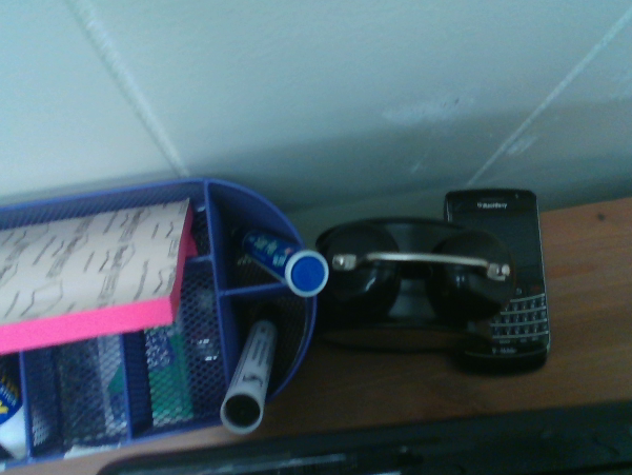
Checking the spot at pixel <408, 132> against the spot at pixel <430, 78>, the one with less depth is the spot at pixel <430, 78>.
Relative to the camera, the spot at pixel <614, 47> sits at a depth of 10.6in.
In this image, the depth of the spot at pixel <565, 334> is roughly 15.2in.
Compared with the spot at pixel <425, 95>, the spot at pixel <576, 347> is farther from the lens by 4.1in.
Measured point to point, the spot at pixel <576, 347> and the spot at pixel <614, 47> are 7.4in apart.
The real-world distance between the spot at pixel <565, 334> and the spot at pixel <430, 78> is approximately 7.9in.
